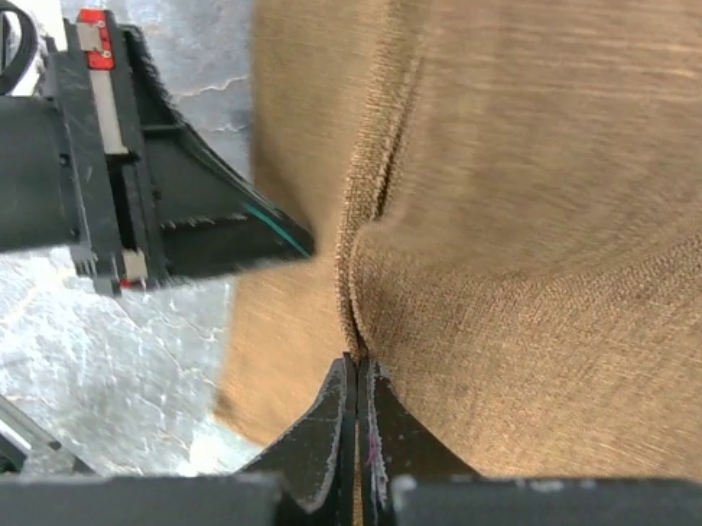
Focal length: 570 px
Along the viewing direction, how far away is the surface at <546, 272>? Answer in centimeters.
19.0 centimeters

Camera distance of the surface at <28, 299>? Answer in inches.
15.6 inches

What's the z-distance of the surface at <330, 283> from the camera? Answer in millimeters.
279 millimeters

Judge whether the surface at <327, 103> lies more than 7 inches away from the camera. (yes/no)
yes

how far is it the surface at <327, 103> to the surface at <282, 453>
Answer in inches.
8.1 inches

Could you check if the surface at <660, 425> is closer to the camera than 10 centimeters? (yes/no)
no

